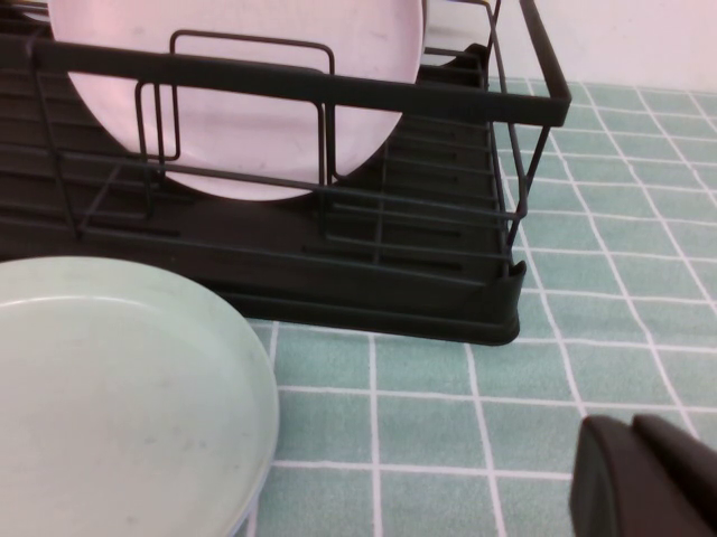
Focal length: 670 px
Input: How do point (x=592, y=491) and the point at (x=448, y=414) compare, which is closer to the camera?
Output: point (x=592, y=491)
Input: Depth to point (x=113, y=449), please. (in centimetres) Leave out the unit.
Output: 28.5
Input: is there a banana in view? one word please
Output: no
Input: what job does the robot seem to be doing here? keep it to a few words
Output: putting plates in a dish rack
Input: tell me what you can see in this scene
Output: a black wire dish rack stands on a green surface with a grid of white lines, and a pinkish plate is propped up in it. a pale round plate lies at the lower left, partly cut off by the edge of the photo. a blurry dark gripper part pokes in at the lower right.
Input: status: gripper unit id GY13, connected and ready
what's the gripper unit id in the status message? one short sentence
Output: the gripper unit id is GY13.
